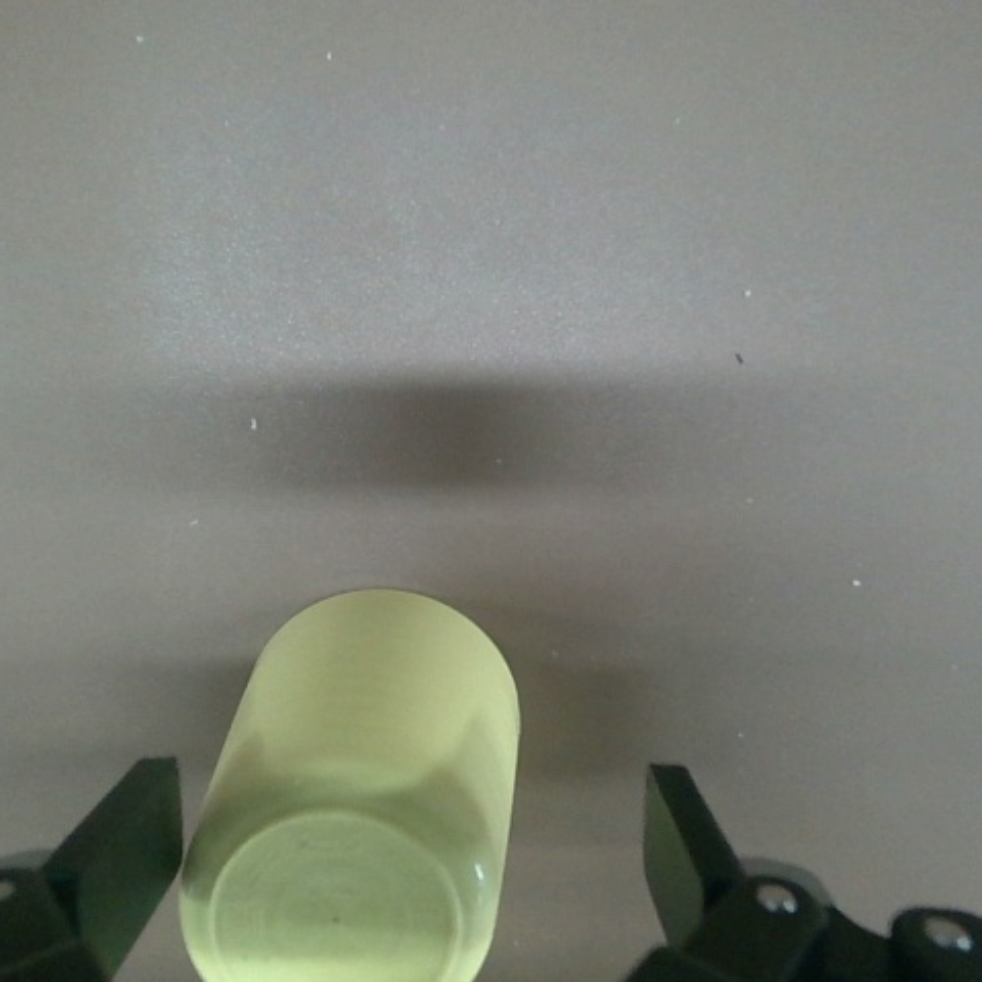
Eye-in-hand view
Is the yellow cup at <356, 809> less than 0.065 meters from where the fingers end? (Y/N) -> Y
